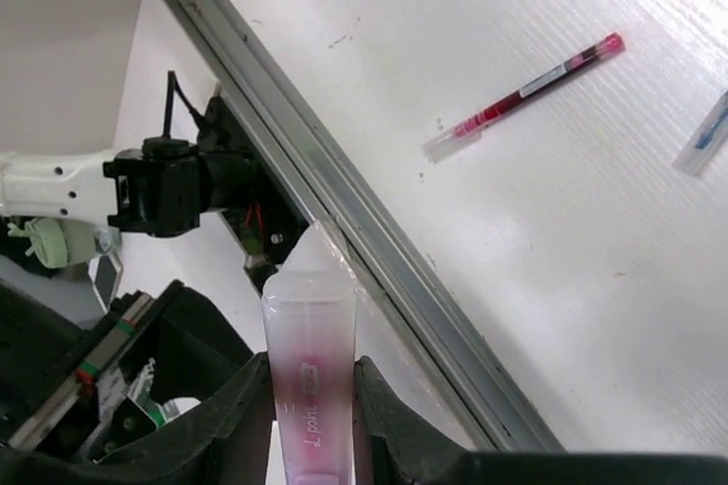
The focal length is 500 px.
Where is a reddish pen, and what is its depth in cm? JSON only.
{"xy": [466, 132], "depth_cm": 35.4}
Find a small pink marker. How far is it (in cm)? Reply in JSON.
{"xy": [309, 305], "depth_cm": 12.5}
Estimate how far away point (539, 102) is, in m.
0.315
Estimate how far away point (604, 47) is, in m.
0.279
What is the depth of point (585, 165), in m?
0.304
